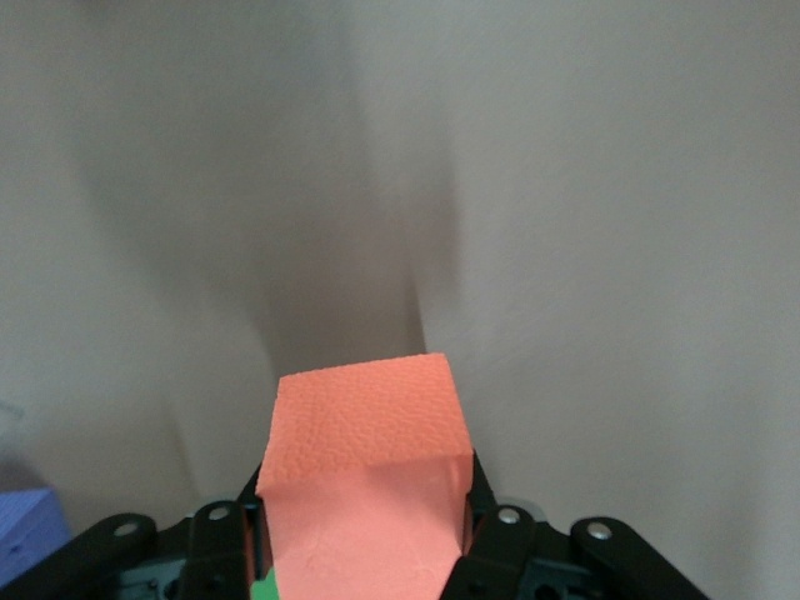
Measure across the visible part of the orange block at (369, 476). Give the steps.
Real size ≈ 5.3 cm
Edges: (260, 476), (470, 476)
Size in pixels = 470 - 260 = 210 px
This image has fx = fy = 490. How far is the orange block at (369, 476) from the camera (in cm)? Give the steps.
Depth = focal length · real size / size in pixels = 490 · 5.3 / 210 = 12.4 cm
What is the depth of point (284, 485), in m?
0.119
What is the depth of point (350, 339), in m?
0.211
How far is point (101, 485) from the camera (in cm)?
23.2
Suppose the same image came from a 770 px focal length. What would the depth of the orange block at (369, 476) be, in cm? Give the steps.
Depth = focal length · real size / size in pixels = 770 · 5.3 / 210 = 19.4 cm
